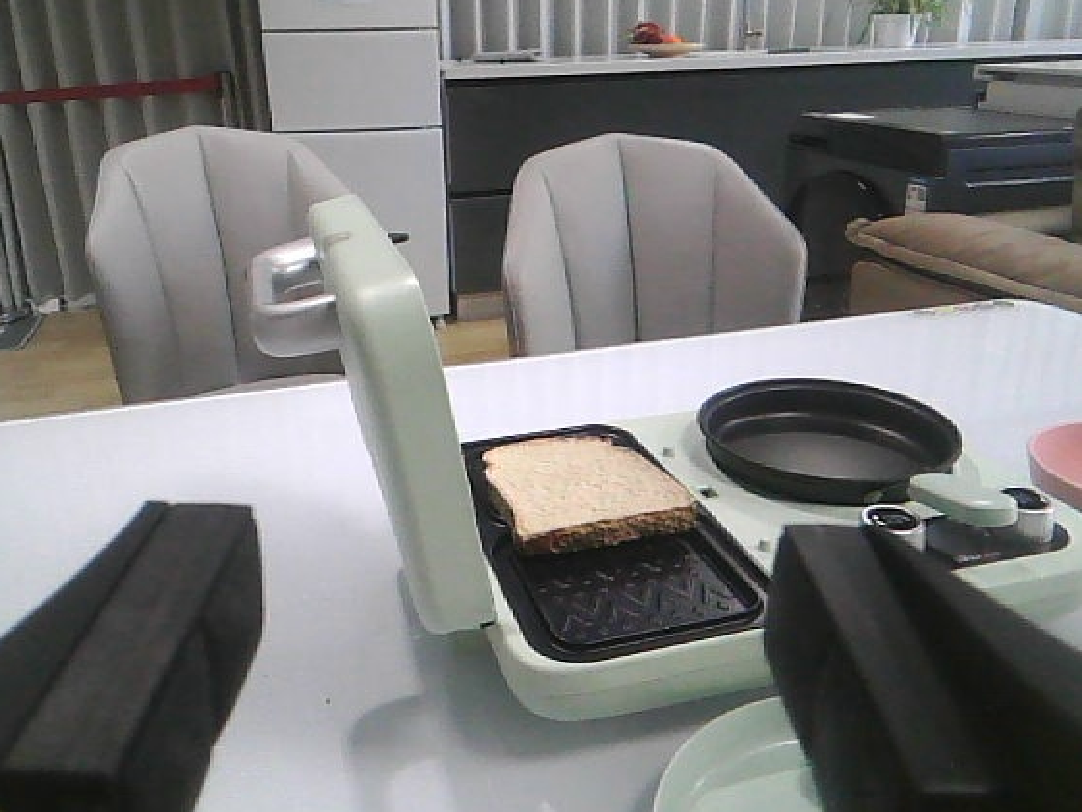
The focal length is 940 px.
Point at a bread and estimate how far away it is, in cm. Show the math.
Location: (568, 492)
Edge pixels: (494, 502), (672, 478)
Span in pixels = √((672 - 494)² + (502 - 478)²) = 180 px
Actual span ≈ 10.7 cm
Depth = focal length × actual span / span in pixels = 940 × 10.7 / 180 = 55.9 cm
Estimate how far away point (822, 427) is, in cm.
67.9
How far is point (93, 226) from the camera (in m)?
1.534
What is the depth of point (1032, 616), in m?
0.503
